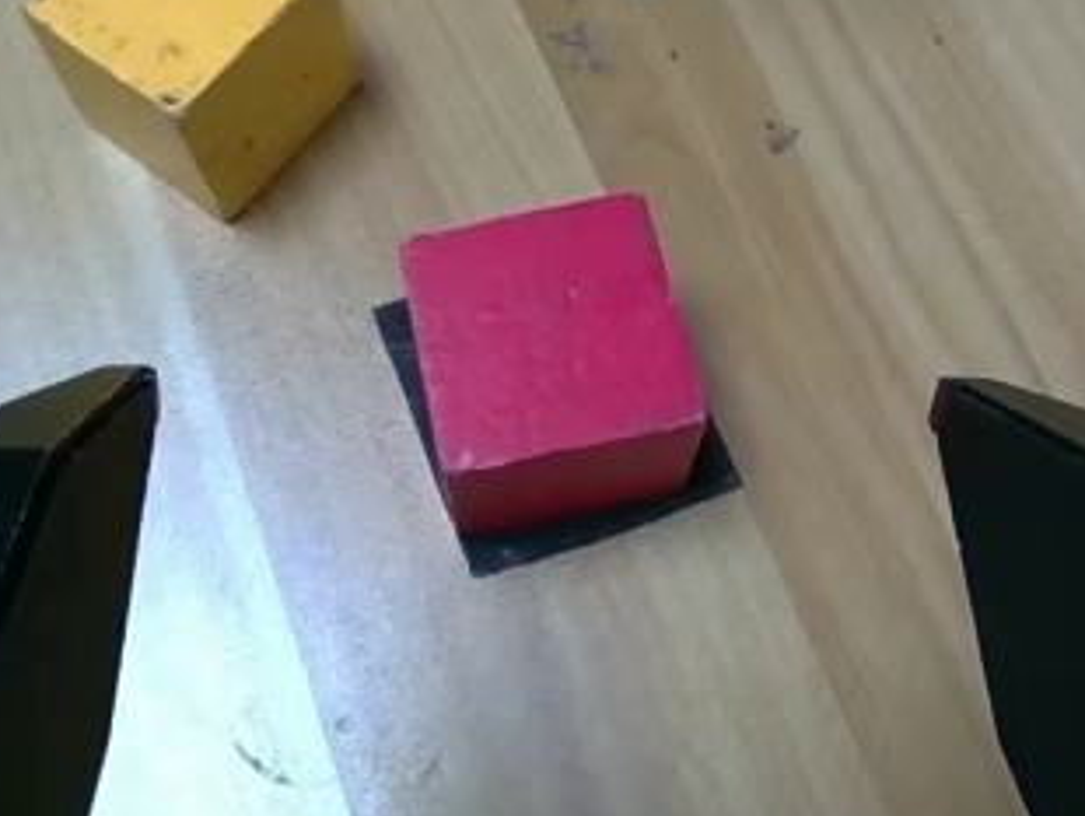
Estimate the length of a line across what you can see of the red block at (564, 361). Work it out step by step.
Physical size ≈ 4.1 cm
Endpoints: (425, 391), (688, 335)
Apparent size = √((688 - 425)² + (391 - 335)²) = 269 px
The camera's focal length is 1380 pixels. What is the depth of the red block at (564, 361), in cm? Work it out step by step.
Depth = focal length · physical size / apparent size = 1380 · 4.1 / 269 = 21.0 cm
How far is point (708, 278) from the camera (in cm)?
25.5
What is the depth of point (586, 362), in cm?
20.7
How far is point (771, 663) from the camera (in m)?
0.23
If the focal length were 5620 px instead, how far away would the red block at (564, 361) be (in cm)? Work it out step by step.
Depth = focal length · physical size / apparent size = 5620 · 4.1 / 269 = 85.7 cm
